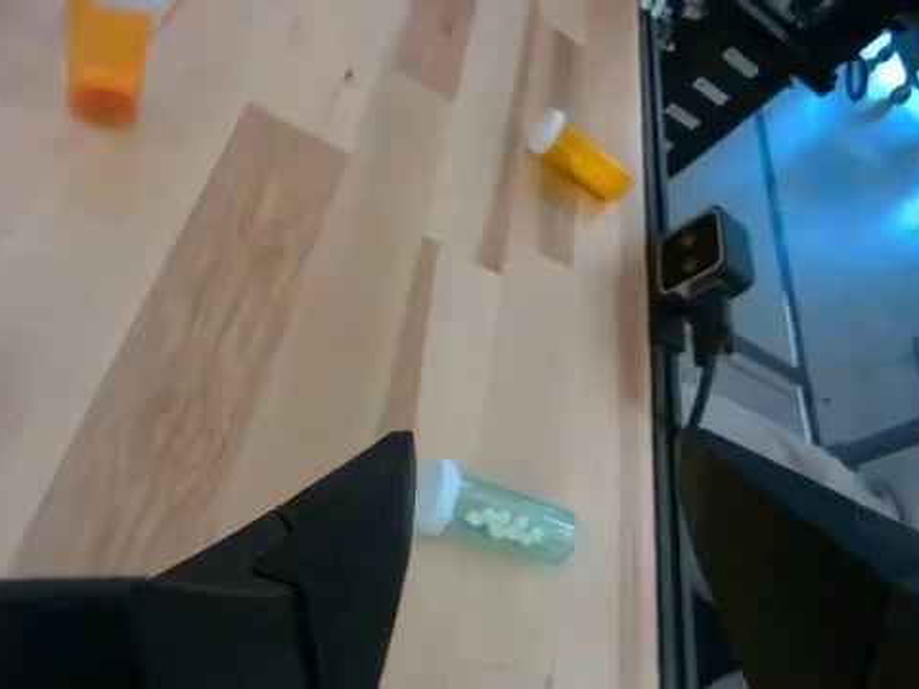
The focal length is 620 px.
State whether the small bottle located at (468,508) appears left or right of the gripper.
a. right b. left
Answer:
b
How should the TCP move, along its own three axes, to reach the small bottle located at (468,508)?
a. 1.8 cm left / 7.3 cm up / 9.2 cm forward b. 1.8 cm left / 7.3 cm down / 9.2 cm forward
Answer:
b
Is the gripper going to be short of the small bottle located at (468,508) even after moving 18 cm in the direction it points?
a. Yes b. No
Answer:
b
